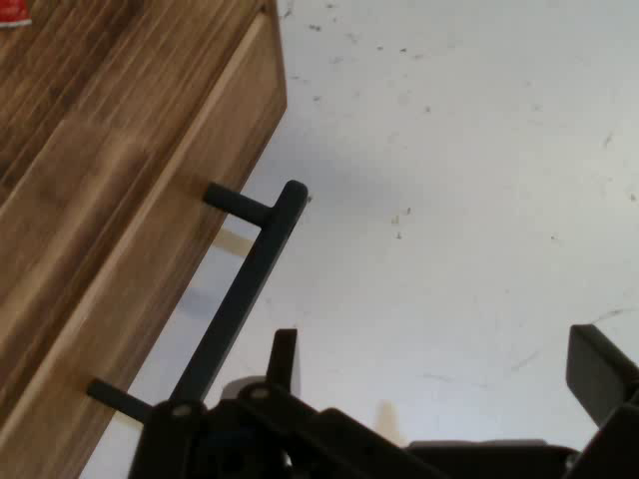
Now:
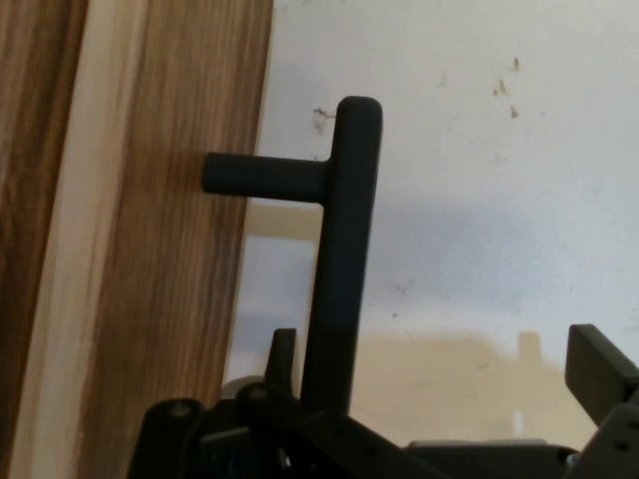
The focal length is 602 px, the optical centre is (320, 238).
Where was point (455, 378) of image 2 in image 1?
[315, 373]
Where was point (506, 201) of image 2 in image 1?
[379, 282]
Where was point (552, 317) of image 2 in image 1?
[382, 355]
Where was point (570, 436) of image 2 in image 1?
[369, 426]
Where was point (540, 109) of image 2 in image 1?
[414, 239]
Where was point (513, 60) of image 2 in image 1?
[408, 208]
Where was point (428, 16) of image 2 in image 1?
[371, 168]
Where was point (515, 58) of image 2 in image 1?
[410, 207]
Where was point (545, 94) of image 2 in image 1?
[419, 232]
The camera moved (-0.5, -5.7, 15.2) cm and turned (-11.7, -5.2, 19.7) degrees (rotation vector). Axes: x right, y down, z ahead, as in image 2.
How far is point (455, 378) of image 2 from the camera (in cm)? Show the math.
Same point in image 1: (315, 373)
Lens distortion: small
With the camera's turn undone = (315, 373) rotated by (11.7, 5.2, -19.7) degrees = (393, 235)
Disparity in y = 235 − 378 = -143 px
Pixels from centre = 235 − 238 = -3 px
Depth = (focal length × move down − pixels from centre × move ahead) ÷ disparity = (602 × (-5.7) − (-3) × 15.2) ÷ (-143) = (-3431.4 − (-45.6)) ÷ (-143) = -3385.8 ÷ (-143) = 23.7 cm
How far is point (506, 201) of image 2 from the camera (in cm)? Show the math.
Same point in image 1: (379, 282)
Lens distortion: small
With the camera's turn undone = (379, 282) rotated by (11.7, 5.2, -19.7) degrees = (425, 128)
Disparity in x = 425 − 506 = -81 px
Pixels from centre = 425 − 320 = 105 px
Depth = (focal length × move right − pixels from centre × move ahead) ÷ disparity = (602 × (-0.5) − 105 × 15.2) ÷ (-81) = (-301 − 1596) ÷ (-81) = -1897 ÷ (-81) = 23.4 cm
